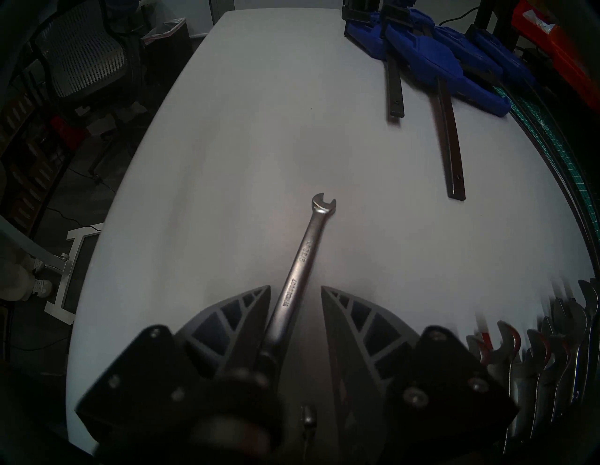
Distance of the slim chrome wrench at pixel (304, 256) from the lens?
(A) 0.036 metres
(B) 0.124 metres
(C) 0.066 metres
(D) 0.232 metres
B
Who is nearer to the camera, point (468, 85) or point (99, 330)?
(A) point (99, 330)
(B) point (468, 85)
A
How much distance separates the camera from point (440, 253)?
(A) 0.083 metres
(B) 0.053 metres
(C) 0.131 metres
C
Let me know the depth of point (376, 67).
(A) 1.139 metres
(B) 0.415 metres
(C) 0.250 metres
(D) 0.687 metres
C
From the camera, how far is point (388, 234)?
(A) 0.137 metres
(B) 0.204 metres
(C) 0.305 metres
A
Is point (300, 264) more distant from the camera than 0.08 metres?
(A) No
(B) Yes
B
Estimate how far from the lens point (295, 403) is.
(A) 0.094 metres
(B) 0.291 metres
(C) 0.165 metres
(D) 0.053 metres
A
Measure how far point (468, 85) and the slim chrome wrench at pixel (304, 256) are from each other.
(A) 0.254 metres
(B) 0.365 metres
A
